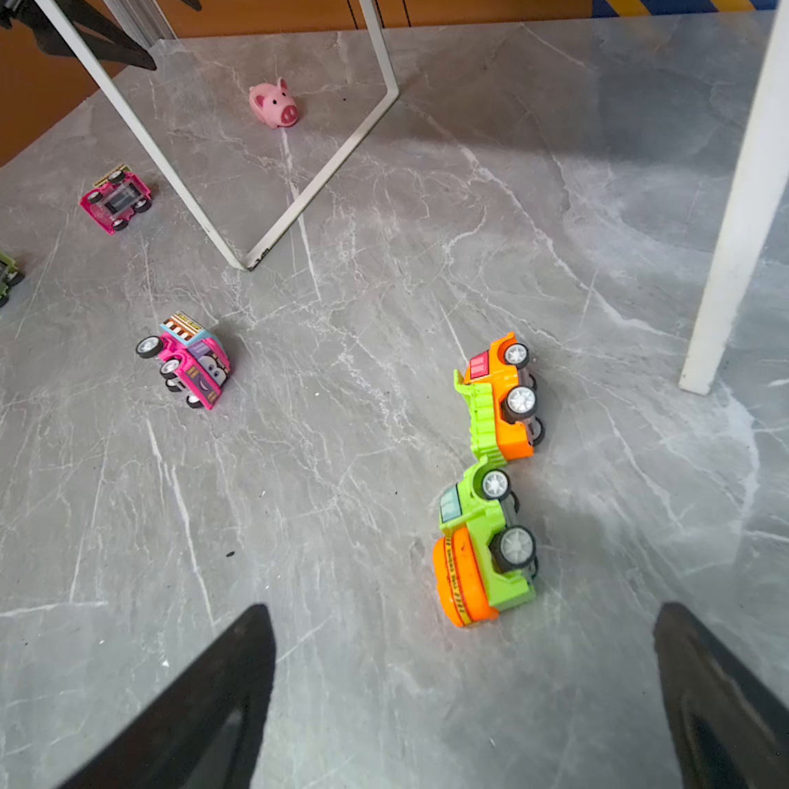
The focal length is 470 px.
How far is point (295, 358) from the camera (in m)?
0.26
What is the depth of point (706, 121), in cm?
29.7
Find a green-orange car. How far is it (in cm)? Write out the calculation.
Location: (483, 545)
Opposite edges: (433, 555), (528, 529)
Span in pixels = √((528 − 433)² + (555 − 529)²) = 98 px
Physical span ≈ 3.5 cm
Depth = focal length × physical span / span in pixels = 470 × 3.5 / 98 = 16.8 cm
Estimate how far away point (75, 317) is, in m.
0.33
